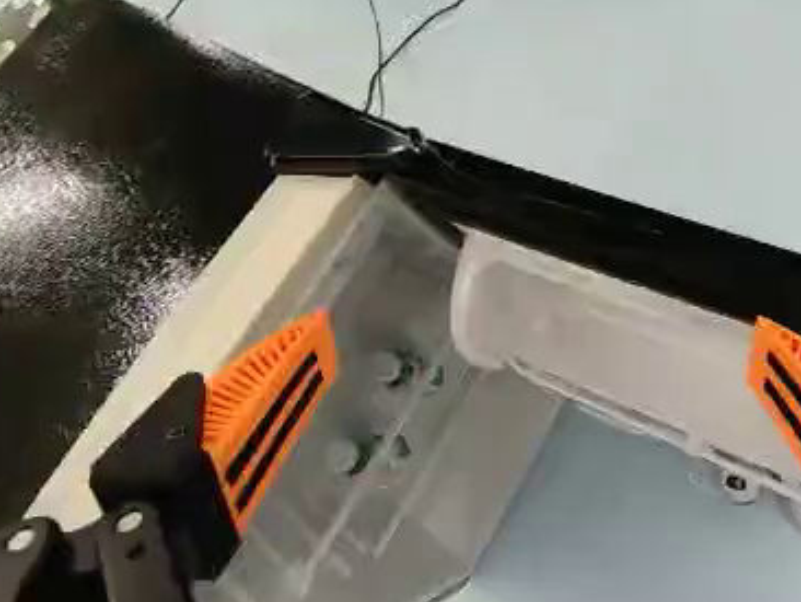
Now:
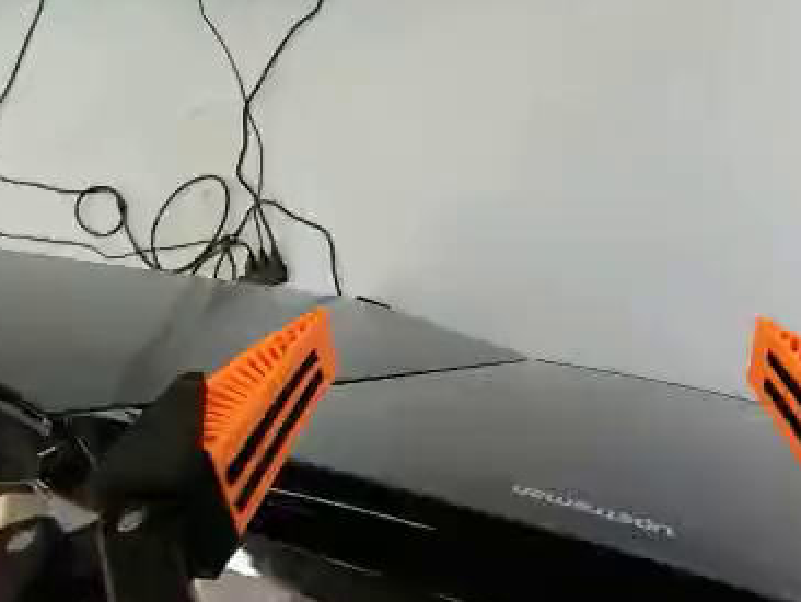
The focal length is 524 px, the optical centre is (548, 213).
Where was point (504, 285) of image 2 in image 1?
hidden
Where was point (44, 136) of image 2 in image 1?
hidden
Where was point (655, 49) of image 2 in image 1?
[767, 89]
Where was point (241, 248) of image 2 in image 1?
hidden
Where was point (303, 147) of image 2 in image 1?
[419, 118]
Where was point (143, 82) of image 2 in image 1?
[287, 37]
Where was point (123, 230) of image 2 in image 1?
hidden
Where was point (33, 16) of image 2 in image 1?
out of view
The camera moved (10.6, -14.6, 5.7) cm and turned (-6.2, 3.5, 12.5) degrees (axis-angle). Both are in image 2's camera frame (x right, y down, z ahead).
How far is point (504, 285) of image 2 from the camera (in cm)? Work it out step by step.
Match in image 1: hidden, so can't triangulate
Depth by eye: about 102.9 cm
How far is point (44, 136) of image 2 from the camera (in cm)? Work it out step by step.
Match in image 1: hidden, so can't triangulate
Depth by eye: about 148.6 cm
